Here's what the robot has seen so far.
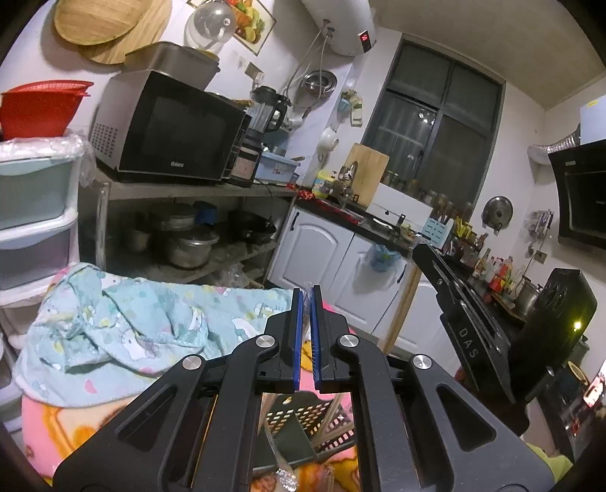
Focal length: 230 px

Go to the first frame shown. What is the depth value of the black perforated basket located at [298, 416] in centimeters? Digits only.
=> 25.4
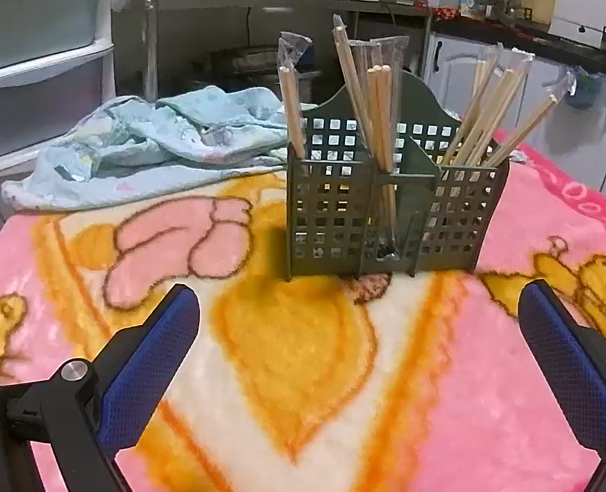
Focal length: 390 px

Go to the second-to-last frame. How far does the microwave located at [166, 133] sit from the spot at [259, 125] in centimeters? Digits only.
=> 49.1
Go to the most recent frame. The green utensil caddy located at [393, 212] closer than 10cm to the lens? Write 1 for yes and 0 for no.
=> 0
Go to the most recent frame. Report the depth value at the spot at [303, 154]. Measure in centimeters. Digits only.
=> 26.6
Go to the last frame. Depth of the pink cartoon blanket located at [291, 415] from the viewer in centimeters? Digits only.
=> 22.5
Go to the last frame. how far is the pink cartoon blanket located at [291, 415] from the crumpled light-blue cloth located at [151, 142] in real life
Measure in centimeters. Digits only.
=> 36.9
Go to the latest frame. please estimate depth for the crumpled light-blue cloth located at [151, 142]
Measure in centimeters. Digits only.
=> 45.2
